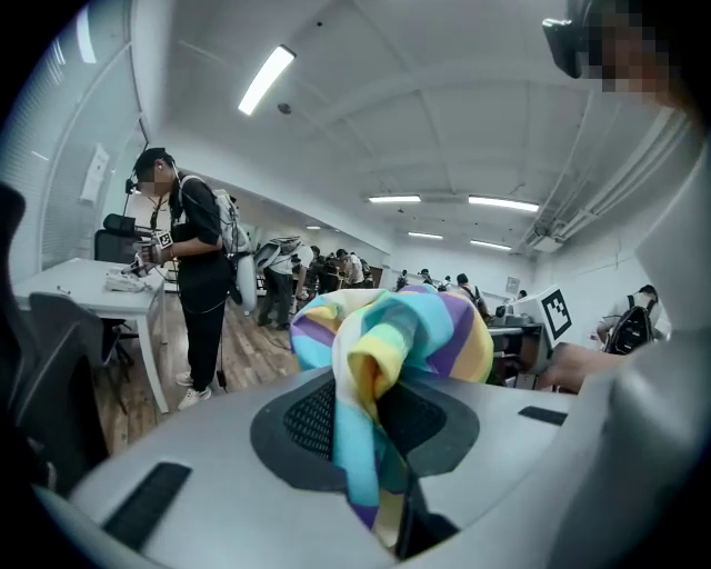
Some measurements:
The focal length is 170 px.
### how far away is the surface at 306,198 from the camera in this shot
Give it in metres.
3.67 m

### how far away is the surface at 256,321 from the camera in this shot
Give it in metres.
2.19 m

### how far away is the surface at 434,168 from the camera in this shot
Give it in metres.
2.98 m

